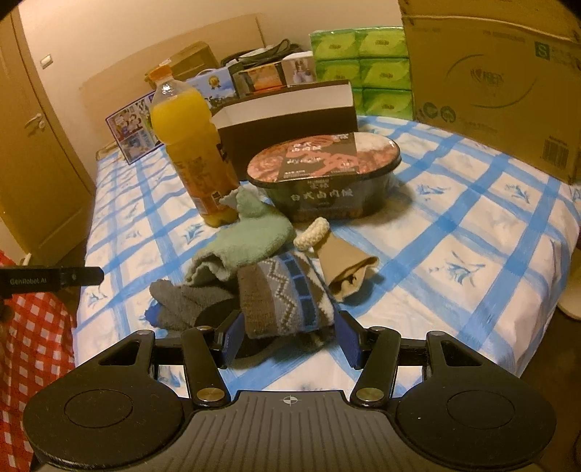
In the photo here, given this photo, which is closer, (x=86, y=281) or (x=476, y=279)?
(x=86, y=281)

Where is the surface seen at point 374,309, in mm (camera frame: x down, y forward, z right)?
(61, 266, 86)

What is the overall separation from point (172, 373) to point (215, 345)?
0.709ft

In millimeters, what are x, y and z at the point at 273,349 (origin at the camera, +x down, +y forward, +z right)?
(101, 263, -17)

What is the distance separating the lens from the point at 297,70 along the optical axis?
680 mm

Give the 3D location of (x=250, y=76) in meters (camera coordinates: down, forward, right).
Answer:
(-0.601, 0.790, -0.138)

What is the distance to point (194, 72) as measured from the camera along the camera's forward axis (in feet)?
3.856

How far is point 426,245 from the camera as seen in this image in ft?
0.996

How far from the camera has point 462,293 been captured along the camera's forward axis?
0.805ft

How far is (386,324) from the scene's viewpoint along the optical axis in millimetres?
249

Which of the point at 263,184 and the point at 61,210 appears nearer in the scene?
the point at 263,184

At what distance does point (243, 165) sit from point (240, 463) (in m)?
0.504

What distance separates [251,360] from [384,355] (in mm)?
205

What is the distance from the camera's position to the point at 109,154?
3.860 feet

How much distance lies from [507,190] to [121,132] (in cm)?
115.5

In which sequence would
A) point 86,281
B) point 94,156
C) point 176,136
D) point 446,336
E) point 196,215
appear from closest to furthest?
1. point 446,336
2. point 86,281
3. point 176,136
4. point 196,215
5. point 94,156

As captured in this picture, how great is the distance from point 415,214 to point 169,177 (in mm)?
591

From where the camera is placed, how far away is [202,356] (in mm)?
82

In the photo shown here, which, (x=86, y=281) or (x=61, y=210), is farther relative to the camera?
(x=61, y=210)

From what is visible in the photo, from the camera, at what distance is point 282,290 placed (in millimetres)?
241

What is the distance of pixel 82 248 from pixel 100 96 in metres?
1.070

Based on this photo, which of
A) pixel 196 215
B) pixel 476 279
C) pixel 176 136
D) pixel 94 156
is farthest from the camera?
pixel 94 156

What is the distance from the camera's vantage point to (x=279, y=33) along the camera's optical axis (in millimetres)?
1408
